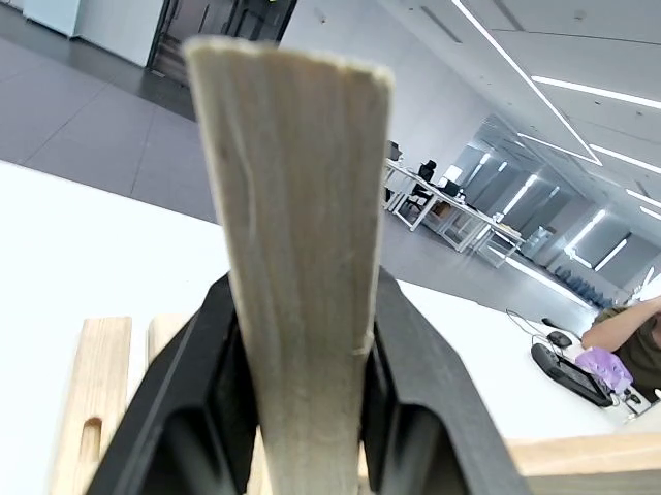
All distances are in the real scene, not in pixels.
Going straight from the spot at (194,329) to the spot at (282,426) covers 29 millimeters.
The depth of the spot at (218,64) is 42 millimeters.
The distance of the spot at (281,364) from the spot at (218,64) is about 50 millimeters.
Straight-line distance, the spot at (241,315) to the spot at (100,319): 289 millimeters.
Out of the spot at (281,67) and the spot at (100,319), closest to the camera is the spot at (281,67).
